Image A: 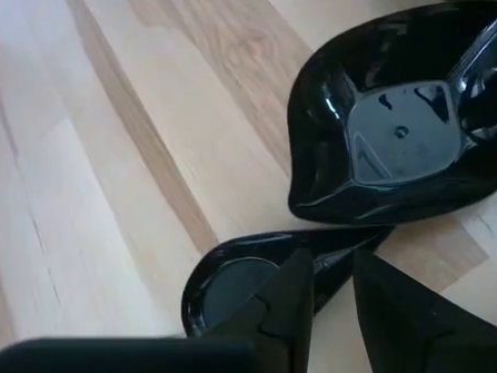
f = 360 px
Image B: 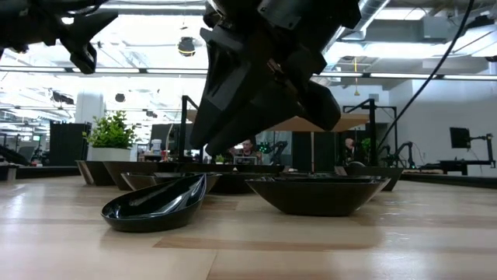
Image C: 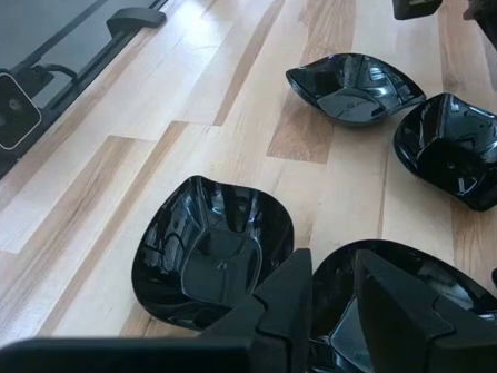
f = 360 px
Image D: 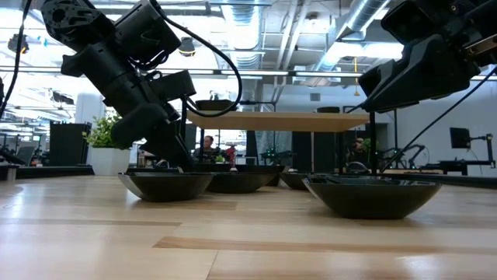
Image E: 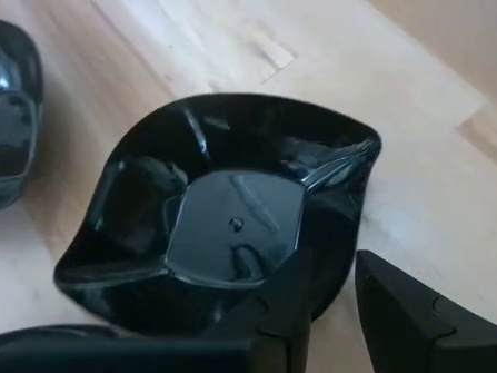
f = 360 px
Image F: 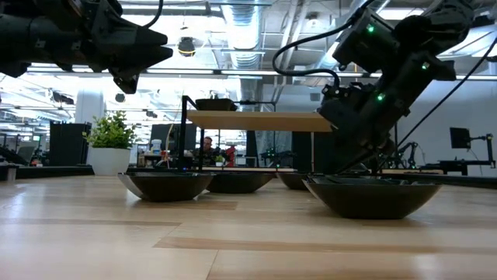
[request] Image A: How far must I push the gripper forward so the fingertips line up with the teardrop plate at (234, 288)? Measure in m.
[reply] Along where the gripper points, the separation between its tips and the teardrop plate at (234, 288) is 0.017m.
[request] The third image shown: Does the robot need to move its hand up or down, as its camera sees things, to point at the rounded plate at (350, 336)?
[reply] Pointing the TCP at the rounded plate at (350, 336) means moving it in the image down.
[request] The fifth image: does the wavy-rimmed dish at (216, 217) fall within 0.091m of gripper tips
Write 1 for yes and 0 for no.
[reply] 1
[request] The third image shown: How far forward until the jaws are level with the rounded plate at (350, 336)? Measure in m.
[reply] The forward distance from the fingertips along the approach axis to the rounded plate at (350, 336) is 0.045m.
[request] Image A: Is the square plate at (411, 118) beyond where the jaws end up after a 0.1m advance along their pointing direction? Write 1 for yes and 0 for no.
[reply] 0
